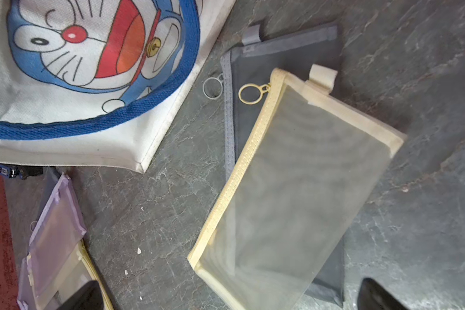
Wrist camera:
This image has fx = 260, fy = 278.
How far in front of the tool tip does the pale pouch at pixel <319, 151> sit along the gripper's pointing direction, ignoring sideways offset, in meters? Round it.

0.15 m

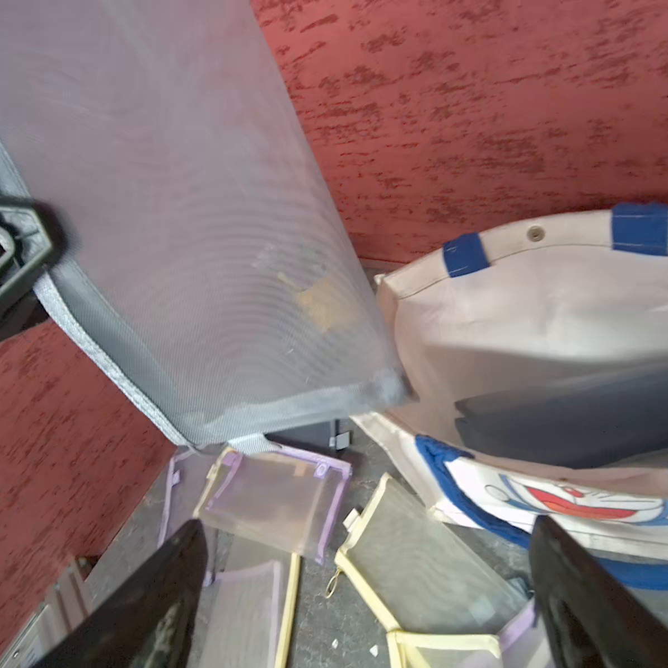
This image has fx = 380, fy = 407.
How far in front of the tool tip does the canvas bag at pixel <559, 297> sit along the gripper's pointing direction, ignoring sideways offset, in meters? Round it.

0.28 m

